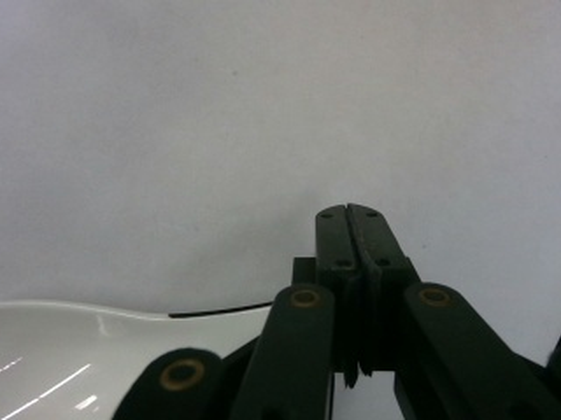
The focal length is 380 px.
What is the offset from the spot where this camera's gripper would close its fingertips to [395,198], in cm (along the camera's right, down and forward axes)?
(1.9, -1.1, 1.3)

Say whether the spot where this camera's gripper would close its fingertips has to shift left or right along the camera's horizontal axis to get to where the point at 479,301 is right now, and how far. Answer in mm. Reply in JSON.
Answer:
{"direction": "right", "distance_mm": 47}

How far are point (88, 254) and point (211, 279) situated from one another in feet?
0.11

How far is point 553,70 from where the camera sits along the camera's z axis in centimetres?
14.3

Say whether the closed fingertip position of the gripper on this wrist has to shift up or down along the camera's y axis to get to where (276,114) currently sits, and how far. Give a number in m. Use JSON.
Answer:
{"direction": "up", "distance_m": 0.039}

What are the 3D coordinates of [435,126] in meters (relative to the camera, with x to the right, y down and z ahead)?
(0.056, -0.030, 0.132)

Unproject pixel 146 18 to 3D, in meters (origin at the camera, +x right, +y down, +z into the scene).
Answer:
(-0.043, -0.062, 0.126)

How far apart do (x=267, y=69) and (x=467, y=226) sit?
0.09 metres

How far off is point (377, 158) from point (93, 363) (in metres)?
0.10

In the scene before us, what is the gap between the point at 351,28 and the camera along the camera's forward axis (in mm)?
134

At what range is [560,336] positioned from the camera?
124 mm

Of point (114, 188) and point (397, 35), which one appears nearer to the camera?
point (114, 188)

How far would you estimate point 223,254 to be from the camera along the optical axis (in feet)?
0.38

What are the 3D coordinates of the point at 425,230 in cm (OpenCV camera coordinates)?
(4.9, 0.7, 12.5)

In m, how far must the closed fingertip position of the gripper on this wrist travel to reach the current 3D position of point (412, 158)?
0.04

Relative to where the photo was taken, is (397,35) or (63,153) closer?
(63,153)

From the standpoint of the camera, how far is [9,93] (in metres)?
0.12

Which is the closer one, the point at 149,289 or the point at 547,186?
the point at 149,289

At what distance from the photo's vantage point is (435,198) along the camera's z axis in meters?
0.13

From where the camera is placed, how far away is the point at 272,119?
0.411 ft

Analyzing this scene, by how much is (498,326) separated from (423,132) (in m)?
0.07

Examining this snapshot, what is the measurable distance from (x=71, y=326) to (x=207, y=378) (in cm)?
7.3

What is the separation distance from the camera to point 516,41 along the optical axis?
0.468 feet

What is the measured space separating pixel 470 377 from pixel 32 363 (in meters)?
0.11

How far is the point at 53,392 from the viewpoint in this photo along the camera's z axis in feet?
0.34
